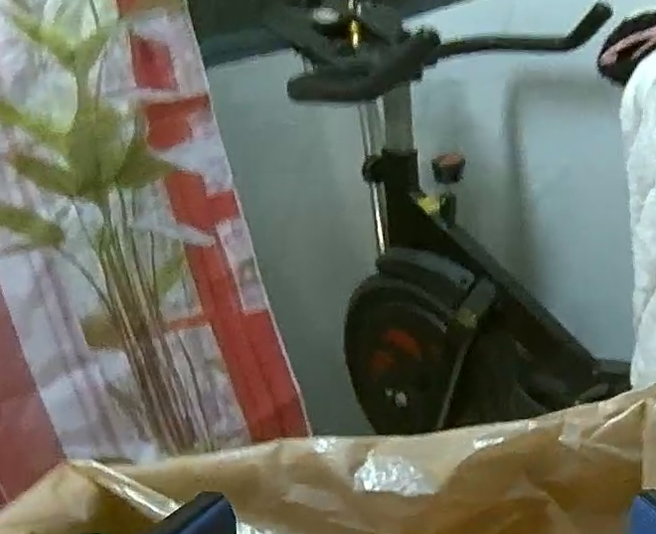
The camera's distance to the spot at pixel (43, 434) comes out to 98.9 centimetres.
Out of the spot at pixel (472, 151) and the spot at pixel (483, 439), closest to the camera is the spot at pixel (483, 439).
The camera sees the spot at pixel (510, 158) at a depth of 141.7 centimetres.
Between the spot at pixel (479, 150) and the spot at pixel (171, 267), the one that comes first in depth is the spot at pixel (171, 267).
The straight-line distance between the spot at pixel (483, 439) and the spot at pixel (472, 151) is 126.9 centimetres.
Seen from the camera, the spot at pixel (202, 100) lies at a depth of 110.9 centimetres.
